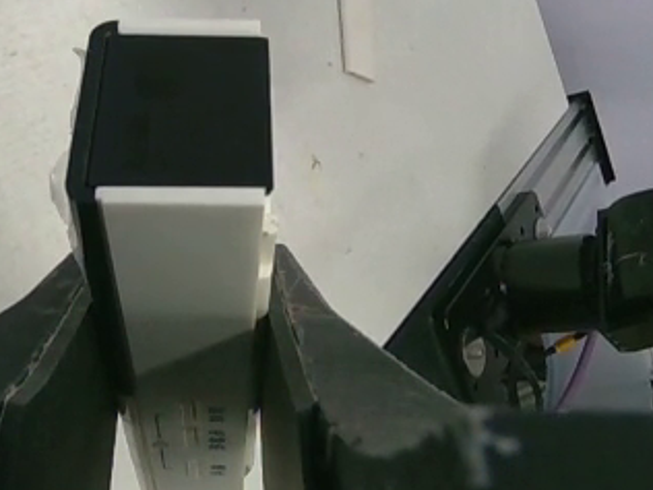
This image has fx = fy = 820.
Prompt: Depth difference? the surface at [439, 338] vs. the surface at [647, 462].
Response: 462 millimeters

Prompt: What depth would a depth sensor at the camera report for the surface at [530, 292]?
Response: 540 millimeters

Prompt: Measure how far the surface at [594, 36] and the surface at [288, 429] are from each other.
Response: 764 millimeters

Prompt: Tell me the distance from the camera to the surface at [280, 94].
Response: 397 millimeters

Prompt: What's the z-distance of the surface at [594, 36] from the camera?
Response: 762 millimeters

